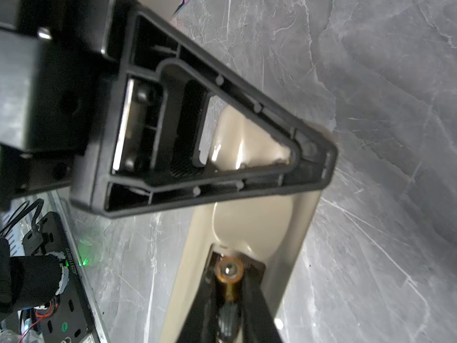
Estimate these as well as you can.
The along-axis distance from the fingertips to the remote control @ (258, 226) works out to 6 millimetres.
Laterally, the remote control @ (258, 226) lies away from the gripper tips by 13 millimetres to the right.
In the end effector frame, the vertical misalignment between the approach axis and the remote control @ (258, 226) is 22 millimetres up.
Distance from the fingertips to the battery @ (227, 286): 11 millimetres.
